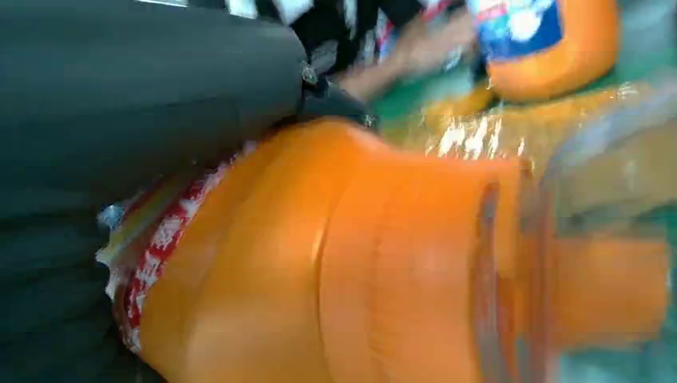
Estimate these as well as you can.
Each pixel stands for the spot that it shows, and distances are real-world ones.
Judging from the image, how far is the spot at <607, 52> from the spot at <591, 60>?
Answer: 0.4 in.
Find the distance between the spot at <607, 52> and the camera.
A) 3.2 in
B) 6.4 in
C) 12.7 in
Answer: B)
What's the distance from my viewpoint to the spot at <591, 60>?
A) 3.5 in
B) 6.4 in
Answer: B)
